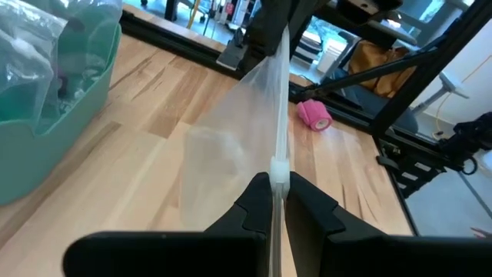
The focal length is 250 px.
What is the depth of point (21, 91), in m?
0.205
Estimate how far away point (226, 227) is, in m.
0.061
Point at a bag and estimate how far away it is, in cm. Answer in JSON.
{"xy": [371, 56], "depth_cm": 151.0}
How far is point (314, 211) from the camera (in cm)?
6.8
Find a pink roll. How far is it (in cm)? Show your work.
Location: (313, 114)
Edge pixels: (306, 101), (323, 129)
Apparent span = √((323 − 306)² + (129 − 101)²) = 33 px
Physical span ≈ 7.7 cm
Distance from the camera = focal length × physical span / apparent span = 250 × 7.7 / 33 = 58.3 cm
